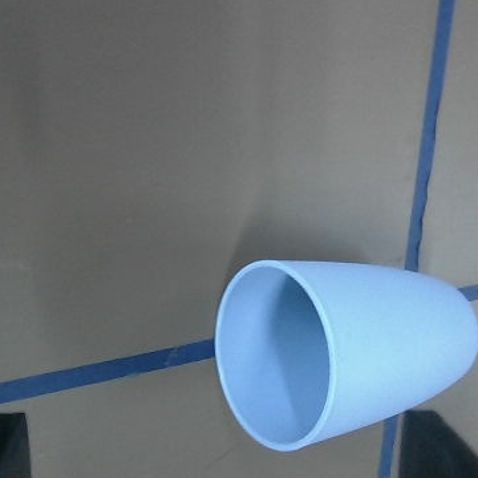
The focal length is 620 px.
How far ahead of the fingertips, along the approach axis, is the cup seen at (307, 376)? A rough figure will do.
around 13 cm

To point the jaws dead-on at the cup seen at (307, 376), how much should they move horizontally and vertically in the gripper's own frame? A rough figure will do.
right by 5 cm, then down by 3 cm

